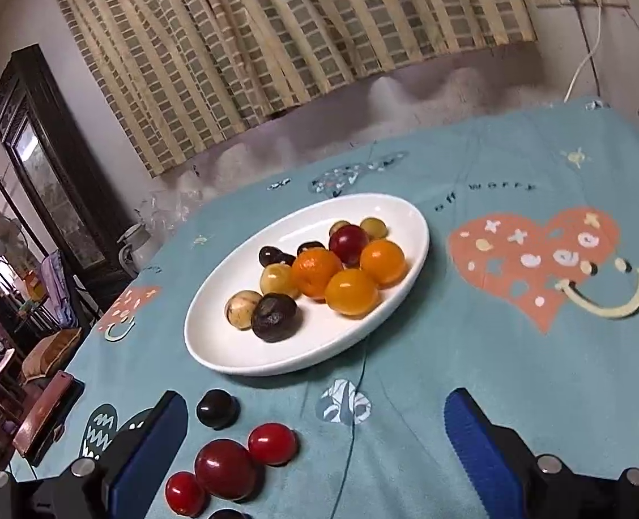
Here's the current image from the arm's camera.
the large dark red plum @ (225, 468) observed depth (meters): 0.176
the white oval plate @ (221, 348) distance from viewpoint (meters): 0.312
lens-to-spot at (368, 167) distance (meters): 0.527
the spot at (454, 278) distance to camera (meters): 0.261
